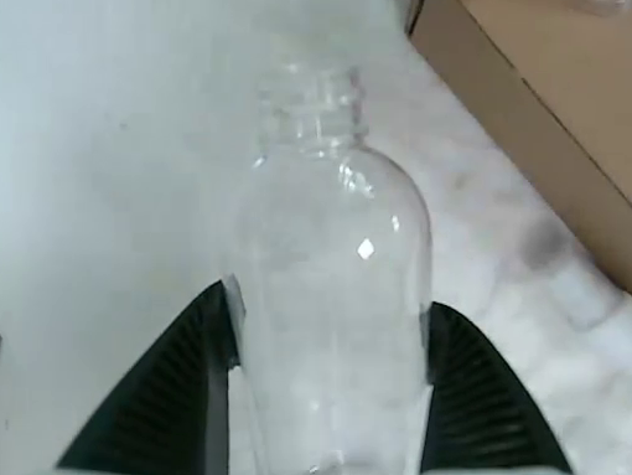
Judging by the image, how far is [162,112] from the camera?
20.8 cm

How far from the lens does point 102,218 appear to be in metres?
0.205

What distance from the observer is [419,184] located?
20.6 centimetres

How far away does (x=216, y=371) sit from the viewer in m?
0.113

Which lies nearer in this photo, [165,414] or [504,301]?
[165,414]

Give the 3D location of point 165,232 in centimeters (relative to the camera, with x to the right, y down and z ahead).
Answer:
(-5.4, -0.2, 20.5)

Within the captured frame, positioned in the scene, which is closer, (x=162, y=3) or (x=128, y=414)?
(x=128, y=414)

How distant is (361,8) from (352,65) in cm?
2.2

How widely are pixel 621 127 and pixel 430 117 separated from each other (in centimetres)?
7.7

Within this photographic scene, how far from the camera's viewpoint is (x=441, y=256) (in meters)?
0.204

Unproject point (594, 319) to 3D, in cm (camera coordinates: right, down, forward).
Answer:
(10.0, 2.9, 19.7)

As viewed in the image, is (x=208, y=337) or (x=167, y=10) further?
(x=167, y=10)

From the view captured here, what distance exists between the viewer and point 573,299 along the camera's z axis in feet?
0.655

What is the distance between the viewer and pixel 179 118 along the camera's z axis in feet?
0.683

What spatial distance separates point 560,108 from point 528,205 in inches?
1.67

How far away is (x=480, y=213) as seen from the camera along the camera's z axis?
0.674ft

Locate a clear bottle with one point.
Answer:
(332,221)

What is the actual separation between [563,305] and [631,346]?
0.090 ft
